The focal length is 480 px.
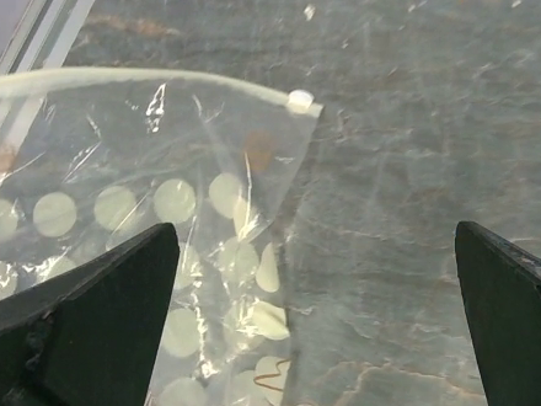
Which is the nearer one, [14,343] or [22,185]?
[14,343]

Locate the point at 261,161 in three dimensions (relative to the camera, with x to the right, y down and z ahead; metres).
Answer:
(-0.006, -0.028, 0.322)

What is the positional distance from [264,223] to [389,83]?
12.6 cm

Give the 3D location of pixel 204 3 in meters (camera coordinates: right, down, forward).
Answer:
(-0.047, -0.142, 0.338)

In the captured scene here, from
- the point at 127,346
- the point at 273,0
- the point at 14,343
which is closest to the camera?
the point at 14,343

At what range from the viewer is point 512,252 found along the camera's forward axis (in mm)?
111

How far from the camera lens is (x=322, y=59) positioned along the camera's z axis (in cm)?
32.2

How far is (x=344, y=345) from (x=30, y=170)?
24.2 cm

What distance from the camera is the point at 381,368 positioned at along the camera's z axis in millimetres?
300

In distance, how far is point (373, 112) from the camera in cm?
31.4

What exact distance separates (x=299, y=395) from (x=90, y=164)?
205 millimetres

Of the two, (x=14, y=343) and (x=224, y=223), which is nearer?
(x=14, y=343)

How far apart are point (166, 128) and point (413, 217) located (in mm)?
176

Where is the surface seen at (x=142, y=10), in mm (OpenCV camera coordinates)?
(-91, -138, 344)

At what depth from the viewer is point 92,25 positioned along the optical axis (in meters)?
0.349

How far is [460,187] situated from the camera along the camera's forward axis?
30.2 cm

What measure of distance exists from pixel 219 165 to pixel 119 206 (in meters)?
0.072

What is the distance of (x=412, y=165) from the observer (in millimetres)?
307

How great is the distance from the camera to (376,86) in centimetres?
31.5

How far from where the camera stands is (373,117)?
31.4cm

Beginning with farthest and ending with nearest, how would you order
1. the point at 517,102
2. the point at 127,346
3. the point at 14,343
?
the point at 517,102, the point at 127,346, the point at 14,343

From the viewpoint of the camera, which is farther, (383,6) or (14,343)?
(383,6)

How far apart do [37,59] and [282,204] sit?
0.680 ft
